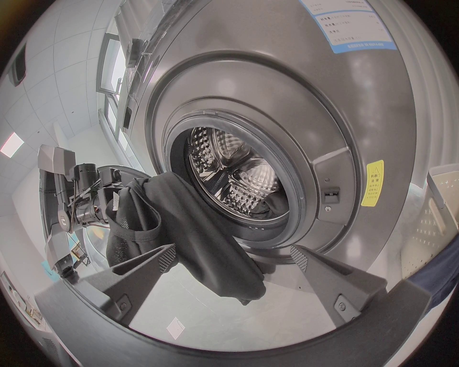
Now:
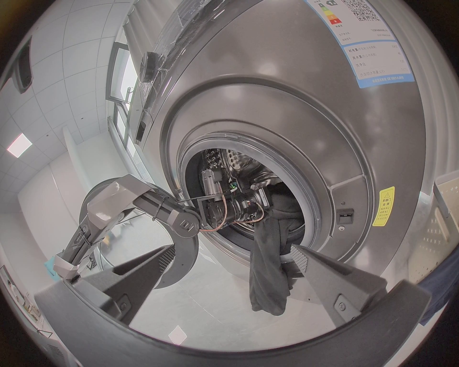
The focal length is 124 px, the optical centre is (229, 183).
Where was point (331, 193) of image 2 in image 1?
[314, 169]
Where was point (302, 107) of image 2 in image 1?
[280, 78]
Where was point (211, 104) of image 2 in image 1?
[193, 82]
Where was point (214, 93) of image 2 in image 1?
[195, 71]
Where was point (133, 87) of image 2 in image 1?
[122, 77]
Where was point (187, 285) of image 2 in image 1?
[179, 275]
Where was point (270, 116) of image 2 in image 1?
[249, 89]
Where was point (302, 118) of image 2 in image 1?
[281, 90]
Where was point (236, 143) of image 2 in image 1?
[217, 121]
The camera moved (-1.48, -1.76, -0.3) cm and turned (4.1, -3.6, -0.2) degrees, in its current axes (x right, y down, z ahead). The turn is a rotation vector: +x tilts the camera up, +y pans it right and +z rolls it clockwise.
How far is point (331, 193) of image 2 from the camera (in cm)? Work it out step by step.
Same point in image 1: (314, 169)
Lens distortion: too large to triangulate
Depth by eye: about 11.8 cm
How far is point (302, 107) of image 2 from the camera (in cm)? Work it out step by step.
Same point in image 1: (280, 78)
Lens distortion: too large to triangulate
Depth by eye: about 9.2 cm
